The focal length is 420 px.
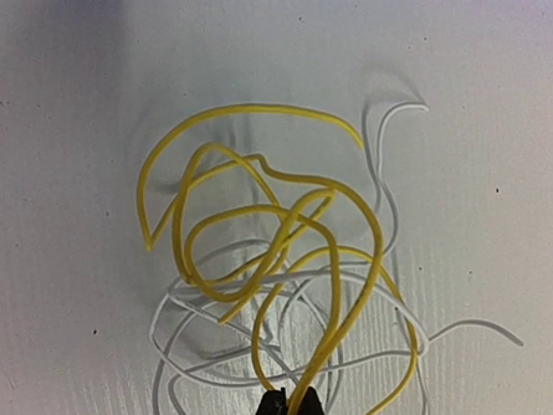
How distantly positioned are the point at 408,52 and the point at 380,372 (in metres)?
0.131

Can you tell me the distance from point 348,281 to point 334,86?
73mm

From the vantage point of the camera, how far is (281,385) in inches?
5.89

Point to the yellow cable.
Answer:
(251,111)

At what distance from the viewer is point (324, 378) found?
0.155m

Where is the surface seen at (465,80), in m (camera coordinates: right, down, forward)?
(0.083, -0.055, 0.167)

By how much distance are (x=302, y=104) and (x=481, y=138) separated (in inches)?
3.29

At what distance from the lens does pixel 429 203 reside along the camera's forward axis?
0.164 m

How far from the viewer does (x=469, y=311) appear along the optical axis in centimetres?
17.2

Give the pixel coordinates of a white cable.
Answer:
(469, 323)

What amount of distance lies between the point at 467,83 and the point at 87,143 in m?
0.155

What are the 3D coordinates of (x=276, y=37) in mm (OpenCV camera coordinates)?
(0, -61, 145)

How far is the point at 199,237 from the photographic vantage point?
0.141 metres

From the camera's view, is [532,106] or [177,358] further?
[532,106]

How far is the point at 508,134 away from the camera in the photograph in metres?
0.174

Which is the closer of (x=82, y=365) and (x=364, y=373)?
(x=82, y=365)

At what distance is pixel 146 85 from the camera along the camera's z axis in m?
0.135

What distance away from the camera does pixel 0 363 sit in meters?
0.124
